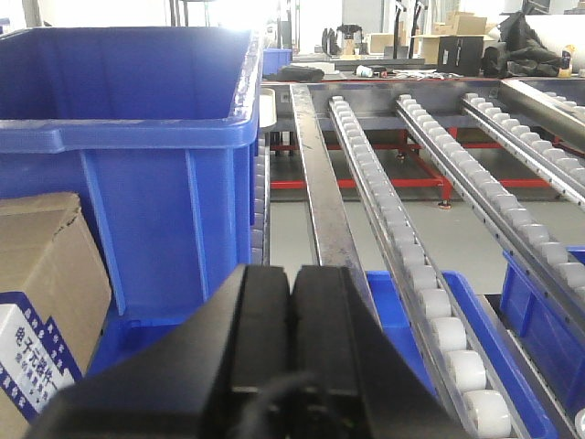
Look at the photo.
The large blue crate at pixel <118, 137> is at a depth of 284 millimetres.
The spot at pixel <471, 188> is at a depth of 647 millimetres.
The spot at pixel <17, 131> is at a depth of 270 millimetres.
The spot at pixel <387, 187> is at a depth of 636 millimetres.
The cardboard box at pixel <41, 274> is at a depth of 261 millimetres.
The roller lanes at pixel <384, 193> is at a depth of 612 millimetres.
